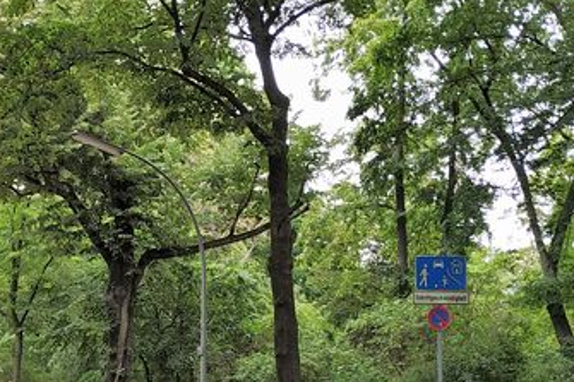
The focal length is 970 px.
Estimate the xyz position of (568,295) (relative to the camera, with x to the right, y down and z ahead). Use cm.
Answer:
(587, 226, 2153)

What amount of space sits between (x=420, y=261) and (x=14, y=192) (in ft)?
47.2

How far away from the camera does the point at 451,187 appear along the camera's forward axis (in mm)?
26632

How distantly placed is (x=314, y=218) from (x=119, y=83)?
48.3ft

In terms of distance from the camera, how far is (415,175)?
2737 cm

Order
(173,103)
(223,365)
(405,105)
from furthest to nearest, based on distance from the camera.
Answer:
1. (223,365)
2. (405,105)
3. (173,103)

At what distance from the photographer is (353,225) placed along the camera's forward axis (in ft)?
105

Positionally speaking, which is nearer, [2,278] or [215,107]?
[215,107]

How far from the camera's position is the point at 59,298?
36334mm

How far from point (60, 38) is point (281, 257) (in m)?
6.25

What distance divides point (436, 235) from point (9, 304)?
18658 mm

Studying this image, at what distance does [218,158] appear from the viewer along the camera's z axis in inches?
1162

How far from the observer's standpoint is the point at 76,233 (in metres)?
28.9

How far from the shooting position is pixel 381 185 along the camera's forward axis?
28.1 m

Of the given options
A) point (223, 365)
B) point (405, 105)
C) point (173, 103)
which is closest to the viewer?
point (173, 103)

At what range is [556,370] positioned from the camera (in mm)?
19798

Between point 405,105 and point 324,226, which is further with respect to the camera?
point 324,226

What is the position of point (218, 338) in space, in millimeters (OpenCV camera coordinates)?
(-2446, 5291, 34486)

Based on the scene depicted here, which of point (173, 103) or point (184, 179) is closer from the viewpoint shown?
point (173, 103)

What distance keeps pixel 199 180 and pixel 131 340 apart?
17.1 feet

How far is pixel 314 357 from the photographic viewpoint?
92.6 ft

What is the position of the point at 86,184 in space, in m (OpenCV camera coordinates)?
(-5.86, -0.22, 27.91)

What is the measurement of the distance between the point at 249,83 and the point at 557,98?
7.40 m
